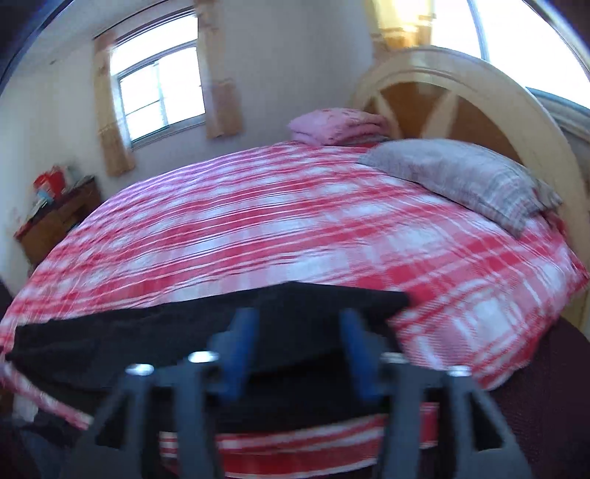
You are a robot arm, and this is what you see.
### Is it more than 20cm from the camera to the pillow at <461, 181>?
yes

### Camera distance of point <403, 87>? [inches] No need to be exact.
32in

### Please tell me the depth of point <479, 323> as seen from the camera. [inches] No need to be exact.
6in

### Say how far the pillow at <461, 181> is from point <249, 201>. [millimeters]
530mm

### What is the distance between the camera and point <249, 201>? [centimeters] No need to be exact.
58cm

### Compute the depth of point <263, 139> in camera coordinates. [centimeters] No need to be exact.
214cm

